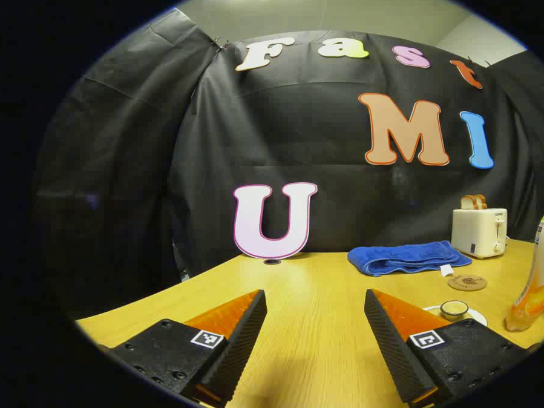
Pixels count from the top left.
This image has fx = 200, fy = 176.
Can you tell how far the spot at 409,181 is from the camera? Give it in cm. Digits only.
54.5

Guess how far the spot at 182,98 is from the lens. Give it in cm. Digits only.
63.8

closer to camera: the spot at 322,238 or the spot at 291,266?
spot at 291,266

How far is the spot at 409,181 to the spot at 322,238? Give it in cm. Digits only.
38.4

Estimate the camera's range to the spot at 268,165. Give it in cm. Digits only.
67.8

what depth is the spot at 196,246 at
Give it in cm. Digits only.
65.7

